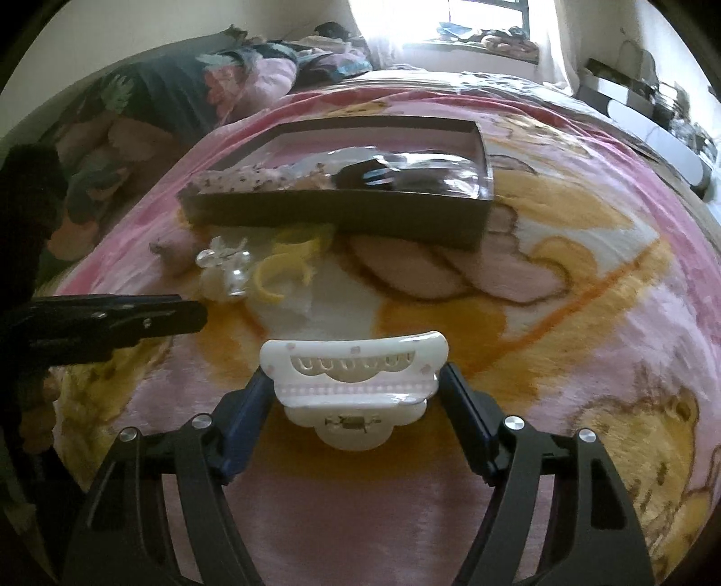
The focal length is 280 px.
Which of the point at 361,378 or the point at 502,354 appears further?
the point at 502,354

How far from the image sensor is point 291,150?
0.358 m

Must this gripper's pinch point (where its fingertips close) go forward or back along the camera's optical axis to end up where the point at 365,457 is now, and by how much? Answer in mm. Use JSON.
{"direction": "back", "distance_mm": 28}

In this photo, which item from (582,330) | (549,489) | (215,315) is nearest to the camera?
(549,489)

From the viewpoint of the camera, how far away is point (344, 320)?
0.503 ft

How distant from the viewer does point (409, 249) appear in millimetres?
188

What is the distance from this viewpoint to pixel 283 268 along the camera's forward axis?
17.1cm

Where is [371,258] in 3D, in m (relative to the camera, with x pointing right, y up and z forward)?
(0.010, 0.026, 0.186)

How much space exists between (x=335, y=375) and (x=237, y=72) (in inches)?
27.85

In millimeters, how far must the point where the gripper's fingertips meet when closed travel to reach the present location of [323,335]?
31

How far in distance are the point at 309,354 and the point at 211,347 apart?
80 mm

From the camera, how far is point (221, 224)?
0.244m

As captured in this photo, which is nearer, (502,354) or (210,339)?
(502,354)

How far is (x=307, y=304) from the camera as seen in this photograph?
0.164 metres

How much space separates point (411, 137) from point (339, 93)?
37.7cm

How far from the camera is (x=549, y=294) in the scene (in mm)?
147

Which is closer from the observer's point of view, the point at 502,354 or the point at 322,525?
the point at 322,525

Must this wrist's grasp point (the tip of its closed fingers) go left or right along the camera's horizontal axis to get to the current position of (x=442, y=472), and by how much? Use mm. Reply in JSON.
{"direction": "right", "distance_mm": 34}

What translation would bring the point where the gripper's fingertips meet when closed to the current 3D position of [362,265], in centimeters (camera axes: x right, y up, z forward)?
(0.2, 5.7, 5.4)

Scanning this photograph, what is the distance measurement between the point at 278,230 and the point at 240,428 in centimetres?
17.8

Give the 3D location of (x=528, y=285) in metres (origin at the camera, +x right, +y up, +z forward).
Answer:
(0.110, 0.007, 0.155)

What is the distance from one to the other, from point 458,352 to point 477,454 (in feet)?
0.223

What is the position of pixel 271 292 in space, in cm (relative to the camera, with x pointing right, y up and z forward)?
(-5.2, 0.2, 16.2)

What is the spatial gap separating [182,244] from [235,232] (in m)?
0.057

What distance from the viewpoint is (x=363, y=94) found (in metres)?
0.540

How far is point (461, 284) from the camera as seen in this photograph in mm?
162

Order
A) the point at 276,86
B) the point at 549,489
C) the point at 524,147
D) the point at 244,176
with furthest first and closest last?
the point at 276,86, the point at 524,147, the point at 244,176, the point at 549,489
